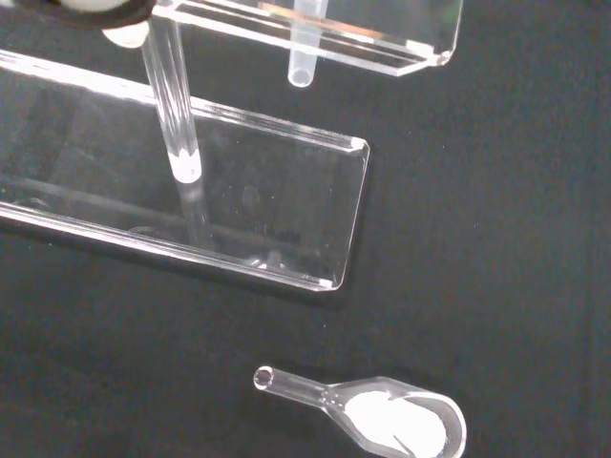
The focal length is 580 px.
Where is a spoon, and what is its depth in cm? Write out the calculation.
Pixel: (391, 420)
Edges: (253, 379), (465, 440)
Span in the image = √((465 - 253)² + (440 - 379)²) = 221 px
Real span ≈ 10.7 cm
Depth = focal length · real span / span in the image = 580 · 10.7 / 221 = 28.1 cm
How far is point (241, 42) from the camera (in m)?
0.375
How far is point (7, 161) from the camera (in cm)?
32.7
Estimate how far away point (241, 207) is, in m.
0.331
